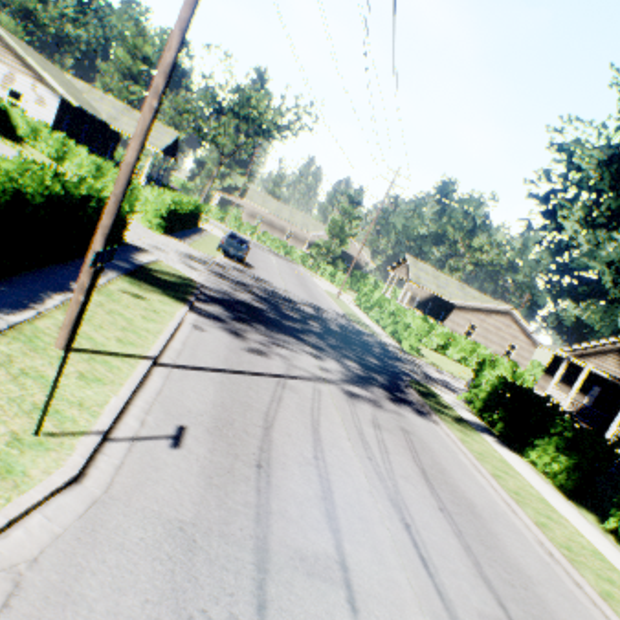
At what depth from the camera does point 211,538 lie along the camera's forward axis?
6377 millimetres

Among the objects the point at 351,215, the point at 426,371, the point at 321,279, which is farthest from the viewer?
the point at 351,215

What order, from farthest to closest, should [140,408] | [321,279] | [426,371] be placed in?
1. [321,279]
2. [426,371]
3. [140,408]

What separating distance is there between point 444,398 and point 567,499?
821 cm

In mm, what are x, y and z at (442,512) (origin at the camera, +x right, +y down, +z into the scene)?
(2575, 3926, 10670)

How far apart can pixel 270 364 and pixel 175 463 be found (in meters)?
8.41

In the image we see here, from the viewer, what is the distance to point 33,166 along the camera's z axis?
15.4 meters

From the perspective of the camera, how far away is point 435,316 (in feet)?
207

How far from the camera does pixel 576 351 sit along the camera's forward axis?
37245 millimetres

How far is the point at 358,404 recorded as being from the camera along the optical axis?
16.4m

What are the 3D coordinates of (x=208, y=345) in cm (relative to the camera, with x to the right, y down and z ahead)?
(-252, 101, 1507)

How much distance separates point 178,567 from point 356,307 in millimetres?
48847

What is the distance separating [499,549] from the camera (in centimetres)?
1011

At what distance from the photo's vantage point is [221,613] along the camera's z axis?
16.9 feet

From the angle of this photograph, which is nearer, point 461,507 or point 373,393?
point 461,507

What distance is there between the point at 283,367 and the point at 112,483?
32.6 ft

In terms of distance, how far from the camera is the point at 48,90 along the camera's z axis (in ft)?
145

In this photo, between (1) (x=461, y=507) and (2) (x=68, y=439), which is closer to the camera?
(2) (x=68, y=439)

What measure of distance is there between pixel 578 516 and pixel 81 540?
1407 centimetres

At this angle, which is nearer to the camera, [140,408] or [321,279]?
[140,408]

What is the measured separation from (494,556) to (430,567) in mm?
2246

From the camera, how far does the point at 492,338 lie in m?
59.8

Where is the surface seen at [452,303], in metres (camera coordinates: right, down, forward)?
(14.77, -0.29, 60.42)
